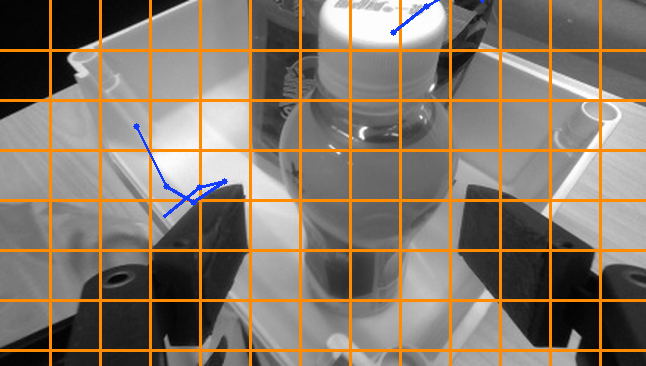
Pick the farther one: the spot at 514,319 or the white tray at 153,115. white tray at 153,115
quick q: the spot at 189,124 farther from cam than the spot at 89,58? yes
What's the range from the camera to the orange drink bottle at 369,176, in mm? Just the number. 91
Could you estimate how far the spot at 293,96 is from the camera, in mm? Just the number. 202
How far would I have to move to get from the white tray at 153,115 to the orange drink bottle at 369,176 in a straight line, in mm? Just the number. 261
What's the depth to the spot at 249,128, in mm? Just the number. 288
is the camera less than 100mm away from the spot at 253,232 no
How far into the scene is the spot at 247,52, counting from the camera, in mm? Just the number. 328
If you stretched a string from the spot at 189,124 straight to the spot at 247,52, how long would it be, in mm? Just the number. 95
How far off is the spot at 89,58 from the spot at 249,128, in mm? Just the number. 123
